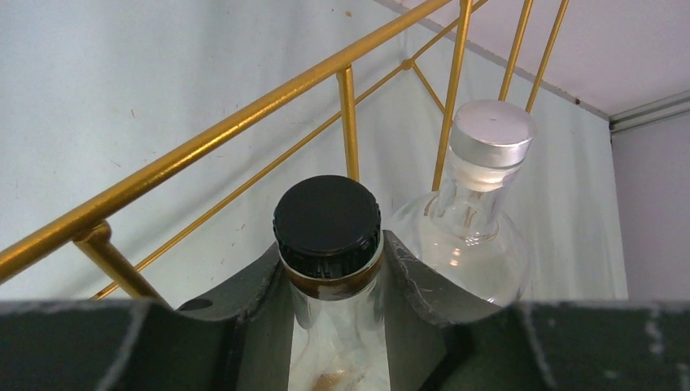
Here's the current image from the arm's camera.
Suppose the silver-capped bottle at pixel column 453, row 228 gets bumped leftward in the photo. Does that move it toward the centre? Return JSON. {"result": "yes"}
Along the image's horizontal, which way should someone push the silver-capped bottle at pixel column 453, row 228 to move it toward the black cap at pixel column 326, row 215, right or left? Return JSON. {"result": "left"}
